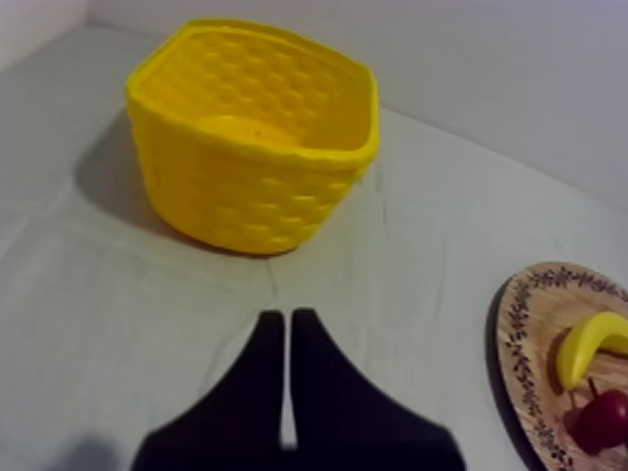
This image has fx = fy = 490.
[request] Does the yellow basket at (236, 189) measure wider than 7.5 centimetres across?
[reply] Yes
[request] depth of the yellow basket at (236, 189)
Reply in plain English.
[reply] About 32.8 centimetres from the camera.
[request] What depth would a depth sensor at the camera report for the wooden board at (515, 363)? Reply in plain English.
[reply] Depth: 36.2 centimetres.
